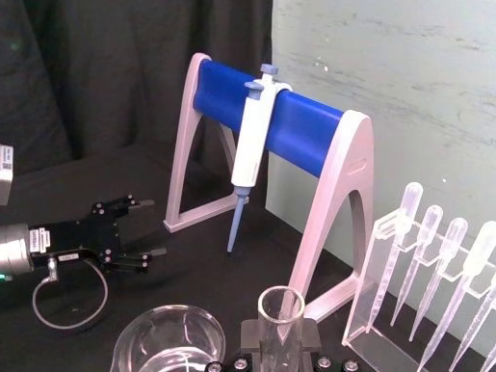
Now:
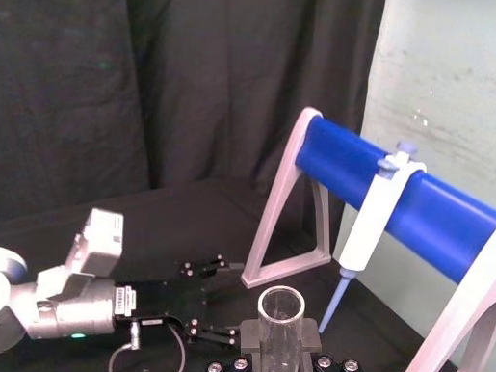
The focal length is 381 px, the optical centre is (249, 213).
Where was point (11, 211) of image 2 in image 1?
out of view
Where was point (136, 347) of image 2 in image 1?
[54, 279]
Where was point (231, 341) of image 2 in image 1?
[144, 264]
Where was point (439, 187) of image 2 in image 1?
[299, 100]
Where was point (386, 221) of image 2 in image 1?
[264, 139]
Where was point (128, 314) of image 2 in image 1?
[43, 251]
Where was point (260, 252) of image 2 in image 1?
[176, 197]
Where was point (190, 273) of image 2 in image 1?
[101, 212]
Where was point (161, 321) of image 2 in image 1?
[77, 255]
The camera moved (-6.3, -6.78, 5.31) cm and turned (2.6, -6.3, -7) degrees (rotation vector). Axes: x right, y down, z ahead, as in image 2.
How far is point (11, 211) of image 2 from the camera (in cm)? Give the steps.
In image 1: out of view, so can't triangulate
Estimated depth ≈ 71.3 cm
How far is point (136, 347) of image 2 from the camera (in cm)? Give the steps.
In image 1: (54, 279)
Lens distortion: small
Corrected for the turn = (54, 279) rotated by (-2.6, 6.3, 7) degrees = (96, 272)
Parallax in y = 272 − 347 = -75 px
Pixels from centre = 272 − 213 = 59 px
Depth = (focal length × move down − pixels from centre × move ahead) / parallax = (381 × (-6.78) − 59 × 5.31) / (-75) = (-2583.18 − 313.29) / (-75) = -2896.47 / (-75) = 38.6 cm
